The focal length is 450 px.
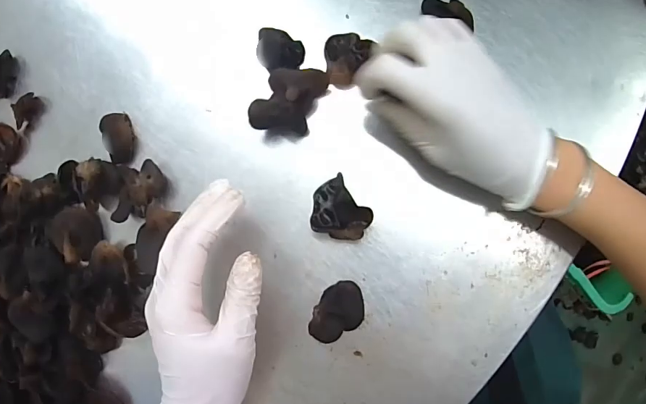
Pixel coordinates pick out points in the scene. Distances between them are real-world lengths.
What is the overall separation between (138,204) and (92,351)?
0.422 ft

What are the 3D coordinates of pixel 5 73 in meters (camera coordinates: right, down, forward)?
(-0.304, -0.138, 0.345)

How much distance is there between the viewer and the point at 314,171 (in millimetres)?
319

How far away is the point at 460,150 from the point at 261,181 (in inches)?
5.70

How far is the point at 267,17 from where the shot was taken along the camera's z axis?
0.34 meters

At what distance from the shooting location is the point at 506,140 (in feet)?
0.81

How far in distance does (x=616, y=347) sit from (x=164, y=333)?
1287 millimetres

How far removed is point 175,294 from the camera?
229 millimetres

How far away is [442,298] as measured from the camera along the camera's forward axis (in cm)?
30.0

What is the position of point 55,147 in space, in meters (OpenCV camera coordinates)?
(-0.232, -0.053, 0.339)

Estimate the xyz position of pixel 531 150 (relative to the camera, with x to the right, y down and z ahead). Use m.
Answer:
(0.129, -0.033, 0.249)

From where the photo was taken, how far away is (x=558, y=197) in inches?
9.94

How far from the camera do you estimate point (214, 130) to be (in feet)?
1.08

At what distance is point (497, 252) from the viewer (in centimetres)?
29.9

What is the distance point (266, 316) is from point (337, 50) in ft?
0.66

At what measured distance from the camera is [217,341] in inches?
8.94
